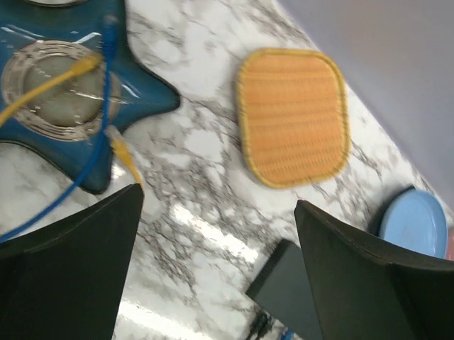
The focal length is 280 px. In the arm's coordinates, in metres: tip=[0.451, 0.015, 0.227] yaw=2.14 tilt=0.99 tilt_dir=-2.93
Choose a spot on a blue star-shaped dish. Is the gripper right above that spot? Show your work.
Blue star-shaped dish: pixel (64, 93)
Going straight down, the gripper lands at: (144, 193)
Offset right in the picture ≈ -0.084 m
Offset up in the picture ≈ 0.107 m
Picture right, in the arm's axes = (cos(yaw), sin(yaw)) = (cos(2.14), sin(2.14)) = (-0.539, 0.842)
Picture up, in the arm's axes = (-sin(yaw), cos(yaw)) = (-0.842, -0.539)
Move = offset right × picture right + offset up × picture up = -0.084 × (-0.539, 0.842) + 0.107 × (-0.842, -0.539) = (-0.045, -0.128) m
Target = tip + move = (0.451, 0.015) + (-0.045, -0.128) = (0.406, -0.113) m
Distance to move = √((-0.045)² + (-0.128)²) = 0.136 m
Lined up (within 0.02 m)? 0.136 ≥ 0.02, so no
